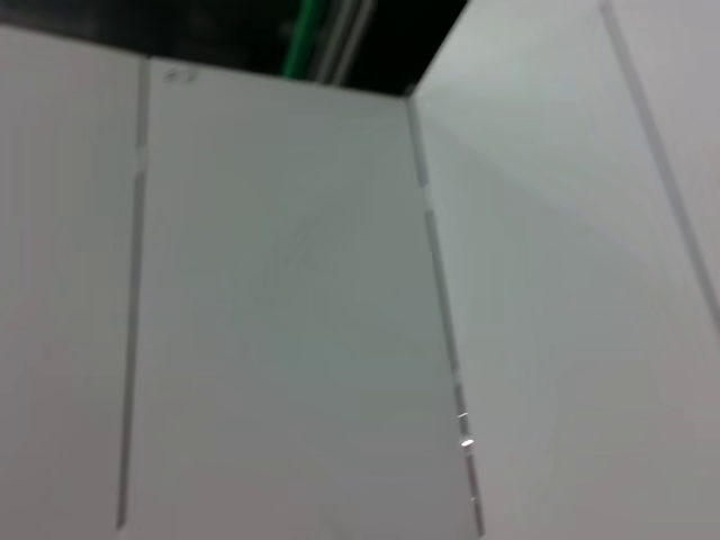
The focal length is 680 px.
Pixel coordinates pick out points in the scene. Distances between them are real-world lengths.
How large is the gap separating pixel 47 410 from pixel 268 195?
0.380 meters

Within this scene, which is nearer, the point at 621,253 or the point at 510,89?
the point at 621,253

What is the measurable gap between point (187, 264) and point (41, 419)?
23.3cm

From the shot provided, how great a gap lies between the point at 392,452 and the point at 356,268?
24.8 cm

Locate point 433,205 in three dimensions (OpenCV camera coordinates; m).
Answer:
(0.097, -0.098, 0.996)

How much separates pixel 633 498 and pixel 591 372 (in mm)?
116

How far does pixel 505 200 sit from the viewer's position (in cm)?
80.9

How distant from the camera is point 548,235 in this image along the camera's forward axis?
2.367ft

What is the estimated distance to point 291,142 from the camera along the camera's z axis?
3.208 feet

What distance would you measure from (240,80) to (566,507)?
0.721 metres

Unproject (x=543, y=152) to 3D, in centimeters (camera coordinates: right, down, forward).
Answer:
(19.2, -13.0, 74.1)

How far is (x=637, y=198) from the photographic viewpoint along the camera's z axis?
0.600 metres

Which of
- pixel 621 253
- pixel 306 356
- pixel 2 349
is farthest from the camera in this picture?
pixel 306 356

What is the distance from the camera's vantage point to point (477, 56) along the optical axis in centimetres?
90.3

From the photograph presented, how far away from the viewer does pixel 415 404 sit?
82.2 centimetres

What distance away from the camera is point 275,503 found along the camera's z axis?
718 mm

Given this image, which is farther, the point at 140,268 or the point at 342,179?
the point at 342,179

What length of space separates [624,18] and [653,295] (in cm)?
25.9

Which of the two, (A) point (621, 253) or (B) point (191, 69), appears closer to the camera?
(A) point (621, 253)

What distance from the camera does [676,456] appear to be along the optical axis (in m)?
0.540

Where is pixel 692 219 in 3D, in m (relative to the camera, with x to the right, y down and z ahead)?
(0.255, -0.041, 0.538)

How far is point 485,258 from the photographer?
0.841 metres

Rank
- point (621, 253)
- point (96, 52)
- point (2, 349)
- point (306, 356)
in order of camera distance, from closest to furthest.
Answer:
point (621, 253) → point (2, 349) → point (306, 356) → point (96, 52)
